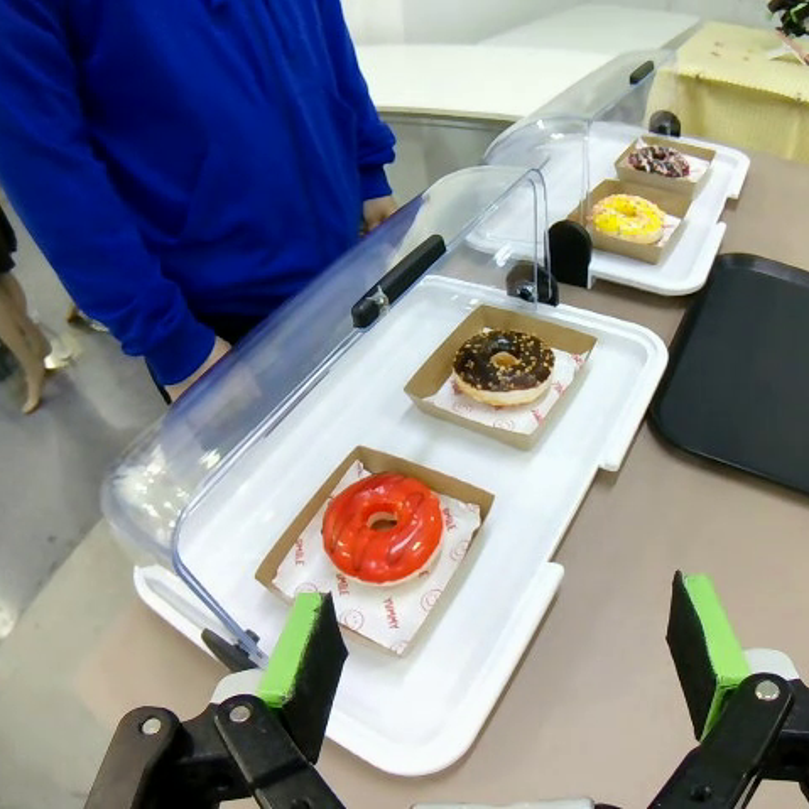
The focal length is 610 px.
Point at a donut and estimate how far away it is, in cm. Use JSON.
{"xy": [384, 522], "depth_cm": 45.7}
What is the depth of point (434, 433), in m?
0.55
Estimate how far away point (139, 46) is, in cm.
45.0
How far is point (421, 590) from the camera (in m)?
0.43
